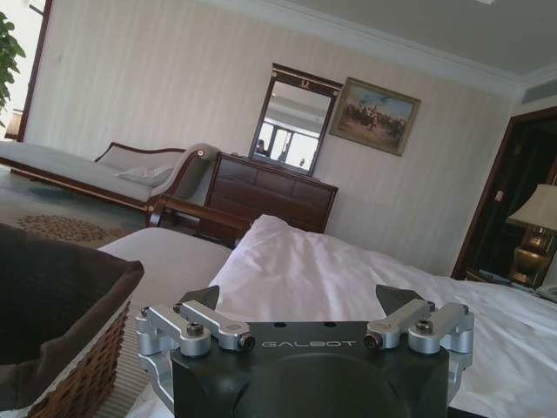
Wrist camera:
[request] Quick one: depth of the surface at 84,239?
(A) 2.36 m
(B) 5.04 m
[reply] (A)
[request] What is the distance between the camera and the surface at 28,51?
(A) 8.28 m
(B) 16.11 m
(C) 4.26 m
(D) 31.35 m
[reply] (C)
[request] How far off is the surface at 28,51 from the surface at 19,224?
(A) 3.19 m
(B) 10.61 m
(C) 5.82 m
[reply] (A)
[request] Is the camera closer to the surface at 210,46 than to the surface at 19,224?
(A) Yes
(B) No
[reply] (B)
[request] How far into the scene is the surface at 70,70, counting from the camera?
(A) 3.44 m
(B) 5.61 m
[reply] (A)
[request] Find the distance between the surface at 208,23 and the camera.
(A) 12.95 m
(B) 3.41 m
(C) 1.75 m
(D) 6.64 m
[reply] (B)
